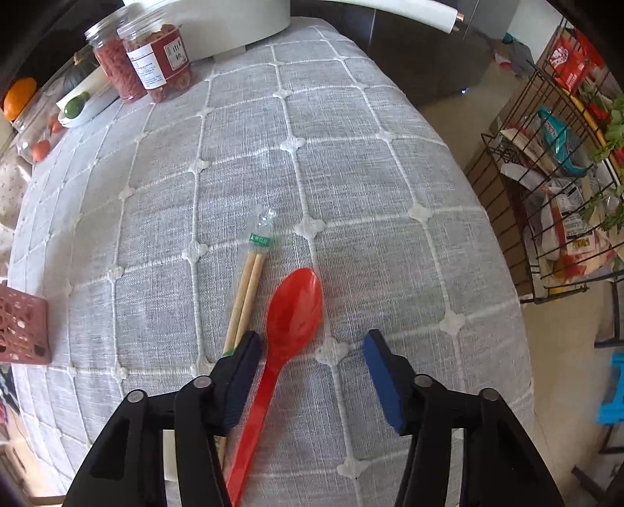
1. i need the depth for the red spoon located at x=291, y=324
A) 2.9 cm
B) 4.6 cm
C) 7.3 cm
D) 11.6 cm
D
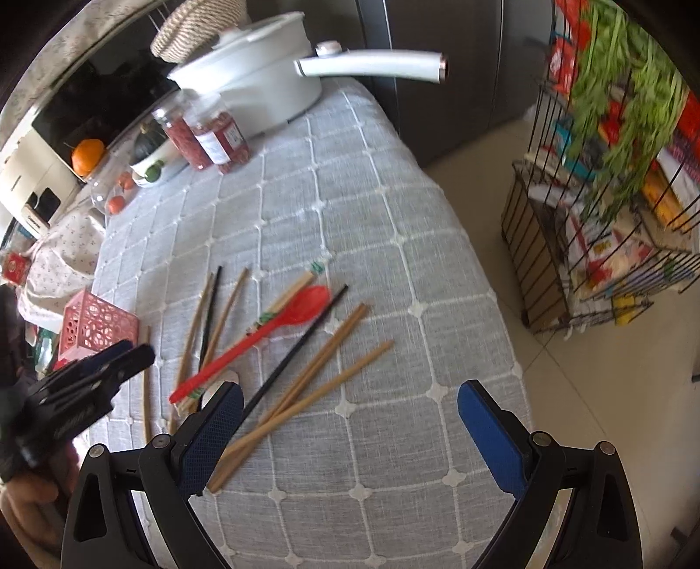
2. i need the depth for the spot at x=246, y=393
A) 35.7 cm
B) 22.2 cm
B
